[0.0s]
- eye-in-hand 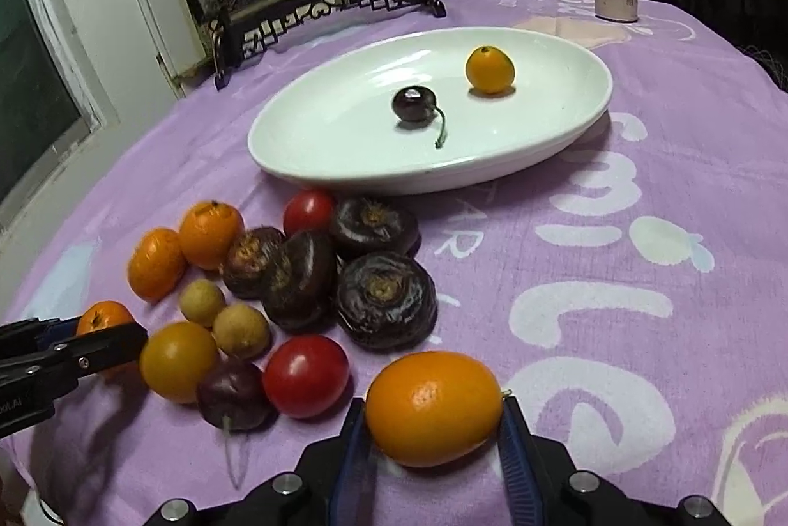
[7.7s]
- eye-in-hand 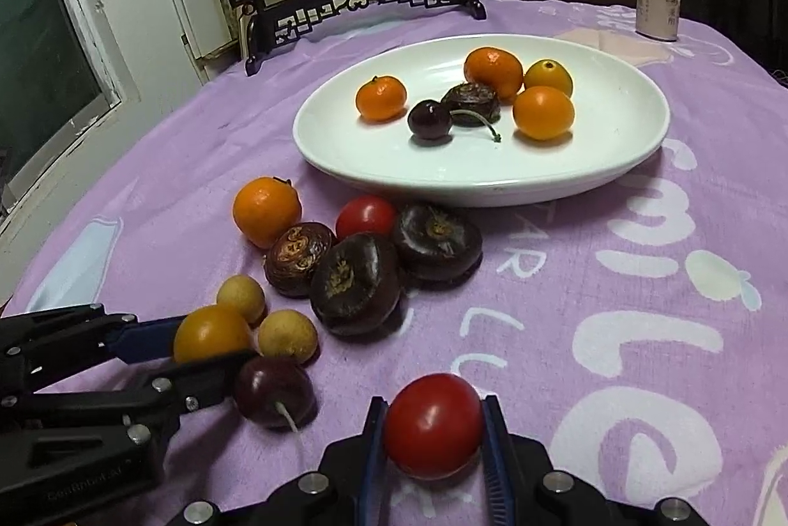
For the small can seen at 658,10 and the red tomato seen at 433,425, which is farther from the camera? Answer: The small can.
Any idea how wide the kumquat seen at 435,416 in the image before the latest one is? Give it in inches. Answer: ~1.6 inches.
